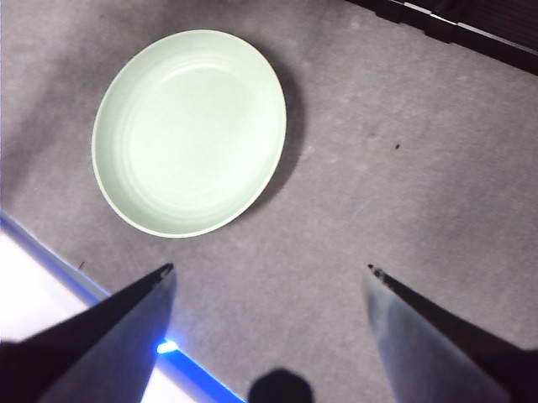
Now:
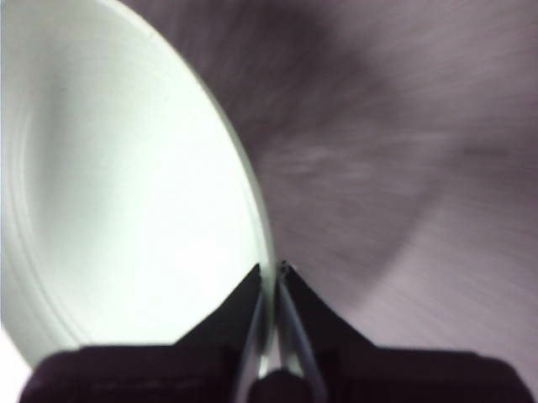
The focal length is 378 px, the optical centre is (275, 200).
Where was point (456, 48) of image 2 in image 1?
[387, 95]
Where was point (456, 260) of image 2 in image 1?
[390, 205]
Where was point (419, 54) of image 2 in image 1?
[369, 97]
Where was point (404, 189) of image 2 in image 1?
[361, 166]
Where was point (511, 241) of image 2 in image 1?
[418, 193]
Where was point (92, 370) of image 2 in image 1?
on the gripper
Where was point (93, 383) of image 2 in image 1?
on the gripper
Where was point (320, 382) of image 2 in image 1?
on the gripper
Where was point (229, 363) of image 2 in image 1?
on the gripper
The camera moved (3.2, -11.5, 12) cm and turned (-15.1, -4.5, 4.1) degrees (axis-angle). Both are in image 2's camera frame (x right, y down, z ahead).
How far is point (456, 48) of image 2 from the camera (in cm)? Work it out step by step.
Match in image 1: (387, 95)
Lens distortion: small
With the camera's turn undone = (387, 95) rotated by (15.1, 4.5, -4.1) degrees = (424, -39)
Parallax in y = -39 − 48 = -87 px
Pixels from centre = -39 − 200 = -239 px
Depth = (focal length × move down − pixels from centre × move ahead) / parallax = (378 × (-11.5) − (-239) × 12) / (-87) = (-4347 − (-2868)) / (-87) = -1479 / (-87) = 17.0 cm
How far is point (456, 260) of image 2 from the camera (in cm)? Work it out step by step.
Match in image 1: (390, 205)
Lens distortion: small
With the camera's turn undone = (390, 205) rotated by (15.1, 4.5, -4.1) degrees = (425, 92)
Parallax in y = 92 − 260 = -168 px
Pixels from centre = 92 − 200 = -108 px
Depth = (focal length × move down − pixels from centre × move ahead) / parallax = (378 × (-11.5) − (-108) × 12) / (-168) = (-4347 − (-1296)) / (-168) = -3051 / (-168) = 18.2 cm
